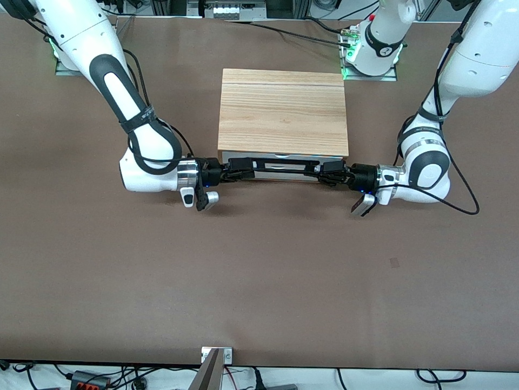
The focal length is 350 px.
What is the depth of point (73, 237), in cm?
107.2
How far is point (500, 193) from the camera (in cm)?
111.9
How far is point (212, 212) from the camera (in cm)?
110.2
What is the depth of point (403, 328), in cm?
98.9
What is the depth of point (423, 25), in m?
1.332
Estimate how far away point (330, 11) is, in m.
2.232
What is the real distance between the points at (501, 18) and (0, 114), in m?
1.389
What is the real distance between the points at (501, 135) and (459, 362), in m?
0.751
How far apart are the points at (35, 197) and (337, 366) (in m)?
1.029
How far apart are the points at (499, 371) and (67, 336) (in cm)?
118.7
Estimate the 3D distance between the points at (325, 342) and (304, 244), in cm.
27.5
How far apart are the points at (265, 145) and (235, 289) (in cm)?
42.1
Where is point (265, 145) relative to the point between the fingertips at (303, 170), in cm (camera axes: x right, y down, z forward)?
-10.7, -6.2, -3.3
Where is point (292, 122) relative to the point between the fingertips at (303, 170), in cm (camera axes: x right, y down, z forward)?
-3.2, -13.0, -1.1
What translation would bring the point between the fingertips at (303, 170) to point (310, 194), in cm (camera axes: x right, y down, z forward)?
5.6, 6.7, 15.0
